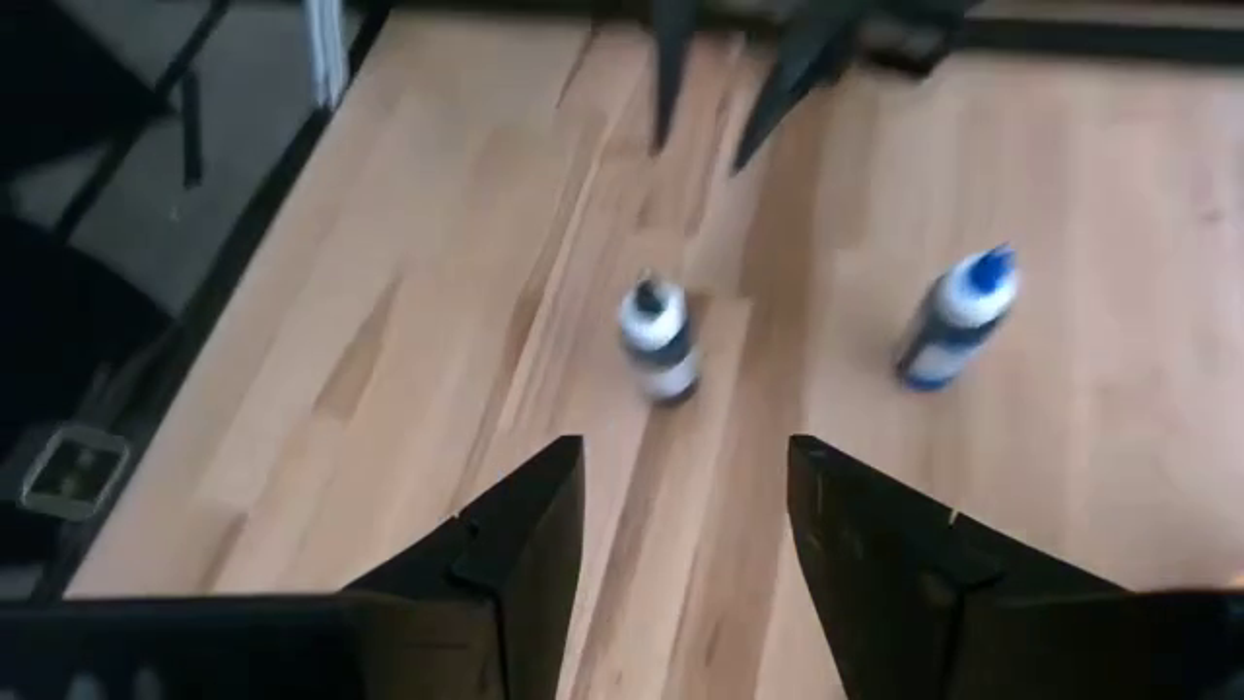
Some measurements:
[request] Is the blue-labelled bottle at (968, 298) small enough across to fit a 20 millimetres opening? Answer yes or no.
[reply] No
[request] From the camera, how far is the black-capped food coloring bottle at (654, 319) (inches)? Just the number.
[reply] 11.2
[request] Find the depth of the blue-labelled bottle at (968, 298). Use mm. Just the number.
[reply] 268
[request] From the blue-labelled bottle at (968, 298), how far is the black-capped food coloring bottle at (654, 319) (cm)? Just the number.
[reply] 13.6
